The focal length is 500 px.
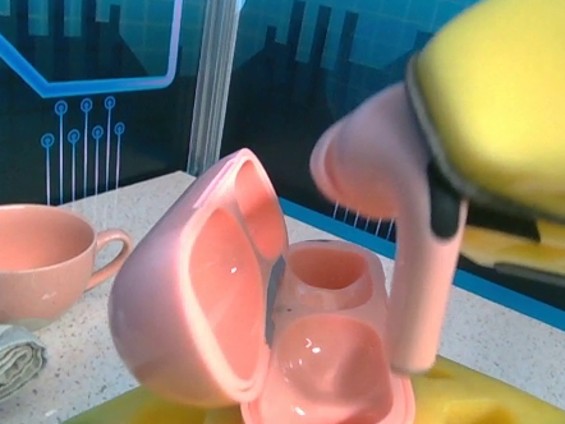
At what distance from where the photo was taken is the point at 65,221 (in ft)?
1.573

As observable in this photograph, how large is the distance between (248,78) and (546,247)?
77.4 centimetres

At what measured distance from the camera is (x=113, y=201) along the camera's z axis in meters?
0.696

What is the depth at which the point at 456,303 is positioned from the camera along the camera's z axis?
59.9cm

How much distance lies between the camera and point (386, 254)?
707 mm

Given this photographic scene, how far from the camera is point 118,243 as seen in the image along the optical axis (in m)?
0.590

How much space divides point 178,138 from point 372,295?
0.772m

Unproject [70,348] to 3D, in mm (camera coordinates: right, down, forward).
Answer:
(-176, 114, 432)

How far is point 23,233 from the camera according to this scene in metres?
0.478

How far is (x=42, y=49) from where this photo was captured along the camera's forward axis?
0.574 metres

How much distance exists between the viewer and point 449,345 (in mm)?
518

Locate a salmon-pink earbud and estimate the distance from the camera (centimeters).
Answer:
[387,188], 5.4 centimeters

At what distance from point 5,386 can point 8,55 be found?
359mm

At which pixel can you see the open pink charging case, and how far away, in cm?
(326, 381), 6.7 cm

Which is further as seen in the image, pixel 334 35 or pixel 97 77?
pixel 334 35

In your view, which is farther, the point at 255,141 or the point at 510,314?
the point at 255,141

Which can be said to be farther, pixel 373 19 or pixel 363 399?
pixel 373 19

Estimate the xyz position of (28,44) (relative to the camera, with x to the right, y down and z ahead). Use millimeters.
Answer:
(-278, -185, 558)

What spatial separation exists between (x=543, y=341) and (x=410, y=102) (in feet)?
1.962
